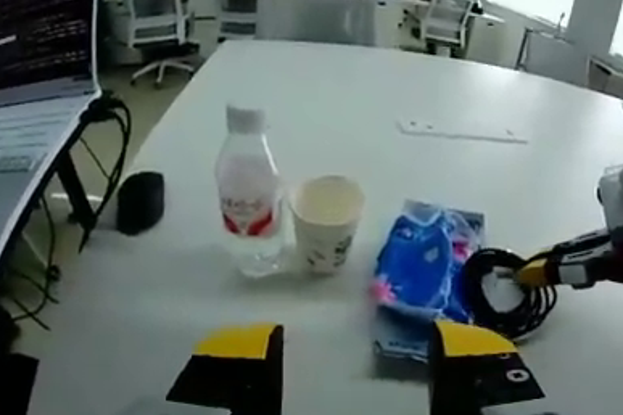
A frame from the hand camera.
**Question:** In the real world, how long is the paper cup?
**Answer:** 9.5 centimetres

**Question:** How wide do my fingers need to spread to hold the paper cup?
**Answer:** 5.3 centimetres

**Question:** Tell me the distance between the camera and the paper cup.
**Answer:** 31.7 centimetres

